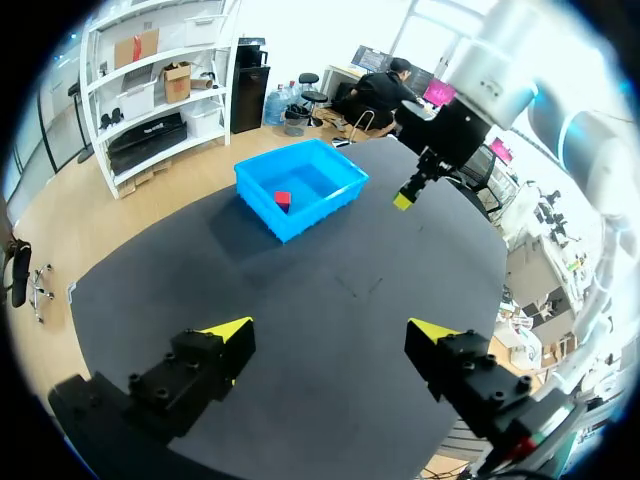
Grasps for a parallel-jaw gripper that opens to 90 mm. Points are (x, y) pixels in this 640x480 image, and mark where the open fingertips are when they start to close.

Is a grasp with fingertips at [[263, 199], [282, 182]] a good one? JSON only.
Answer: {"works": false, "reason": "too_narrow"}

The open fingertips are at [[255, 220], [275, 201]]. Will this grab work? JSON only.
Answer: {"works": true}

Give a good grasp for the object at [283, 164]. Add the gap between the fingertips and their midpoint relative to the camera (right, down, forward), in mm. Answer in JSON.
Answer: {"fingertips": [[316, 199], [336, 217]], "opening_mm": 53, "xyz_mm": [-6, -66, 378]}

